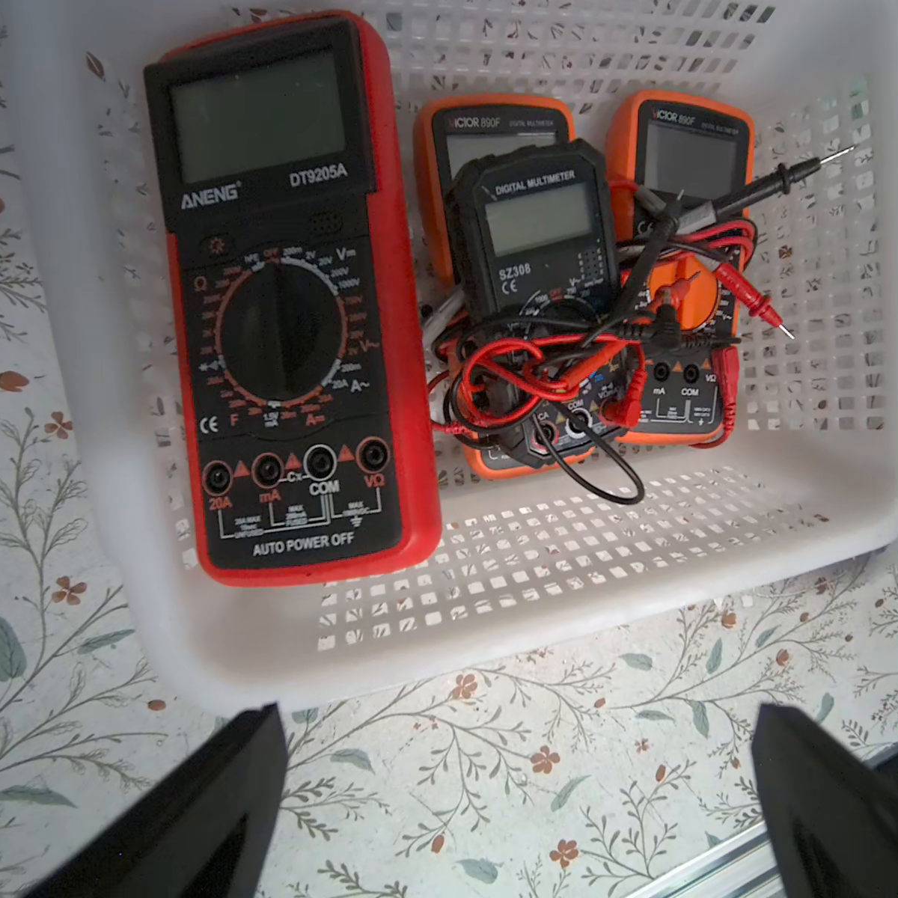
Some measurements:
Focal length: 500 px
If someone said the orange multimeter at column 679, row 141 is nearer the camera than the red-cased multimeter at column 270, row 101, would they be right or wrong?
wrong
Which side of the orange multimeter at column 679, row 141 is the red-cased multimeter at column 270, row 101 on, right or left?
left
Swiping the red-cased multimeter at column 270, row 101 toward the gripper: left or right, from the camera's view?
right
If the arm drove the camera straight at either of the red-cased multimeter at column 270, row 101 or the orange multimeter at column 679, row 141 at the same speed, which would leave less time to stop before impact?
the red-cased multimeter
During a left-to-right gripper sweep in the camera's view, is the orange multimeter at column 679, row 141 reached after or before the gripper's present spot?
after
